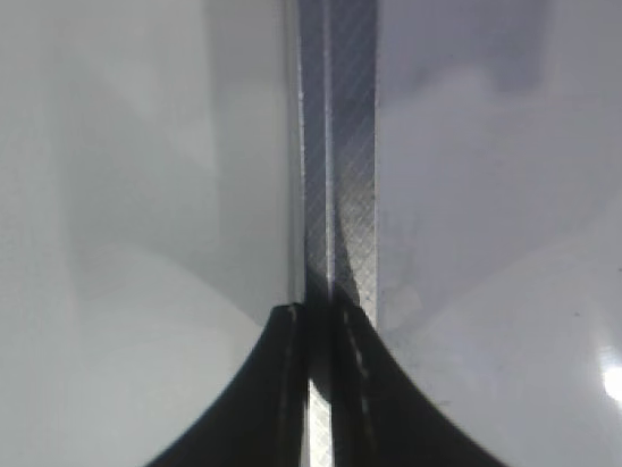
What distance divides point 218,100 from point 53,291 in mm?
49

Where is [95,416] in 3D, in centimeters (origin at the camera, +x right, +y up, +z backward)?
(-4.5, -3.8, -12.1)

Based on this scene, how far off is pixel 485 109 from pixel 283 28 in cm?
4.1

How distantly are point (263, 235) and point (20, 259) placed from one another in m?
0.047

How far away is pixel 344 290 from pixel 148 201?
0.139ft

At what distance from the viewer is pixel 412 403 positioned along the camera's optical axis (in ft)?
0.268

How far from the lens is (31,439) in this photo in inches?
4.72

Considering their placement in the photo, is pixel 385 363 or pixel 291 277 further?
pixel 291 277

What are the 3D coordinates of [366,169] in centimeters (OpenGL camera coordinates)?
(1.0, 1.2, -10.5)

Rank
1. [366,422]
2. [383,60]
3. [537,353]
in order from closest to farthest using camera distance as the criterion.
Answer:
[366,422] < [383,60] < [537,353]

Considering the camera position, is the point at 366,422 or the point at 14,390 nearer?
the point at 366,422

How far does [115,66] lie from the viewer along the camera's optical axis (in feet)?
0.328

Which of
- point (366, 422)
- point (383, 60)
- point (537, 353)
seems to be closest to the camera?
point (366, 422)

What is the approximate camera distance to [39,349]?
114 mm

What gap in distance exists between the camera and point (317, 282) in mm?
109

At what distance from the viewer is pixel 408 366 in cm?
12.2

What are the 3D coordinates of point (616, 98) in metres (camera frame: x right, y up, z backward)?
(0.061, 0.027, -0.111)

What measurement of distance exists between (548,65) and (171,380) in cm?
9.9

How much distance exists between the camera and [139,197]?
108 mm

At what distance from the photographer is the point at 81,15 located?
9.6cm

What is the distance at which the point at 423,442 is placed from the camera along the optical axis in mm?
72

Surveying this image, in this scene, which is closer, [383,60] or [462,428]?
[383,60]

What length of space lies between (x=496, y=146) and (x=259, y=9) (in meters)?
0.052
